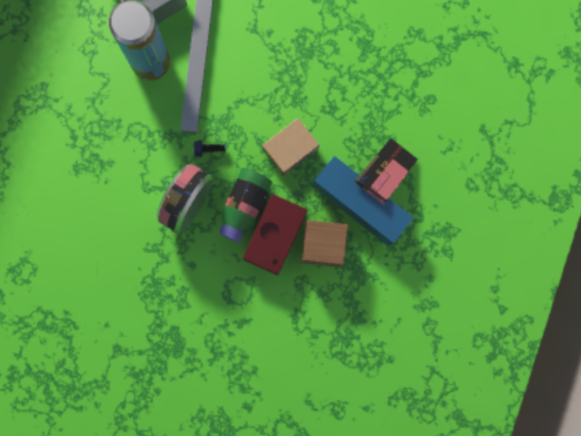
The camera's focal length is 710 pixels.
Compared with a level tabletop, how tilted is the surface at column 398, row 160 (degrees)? 31
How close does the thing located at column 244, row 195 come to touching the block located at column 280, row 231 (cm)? 0.6
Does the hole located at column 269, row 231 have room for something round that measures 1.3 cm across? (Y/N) Y.
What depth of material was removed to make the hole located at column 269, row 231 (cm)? 0.7
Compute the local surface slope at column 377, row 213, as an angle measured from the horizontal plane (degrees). 0
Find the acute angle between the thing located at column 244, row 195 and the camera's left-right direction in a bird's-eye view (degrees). 66
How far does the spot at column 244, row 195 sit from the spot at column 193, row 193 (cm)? 7.2
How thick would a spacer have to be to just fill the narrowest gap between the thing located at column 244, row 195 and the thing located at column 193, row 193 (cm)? 2.6
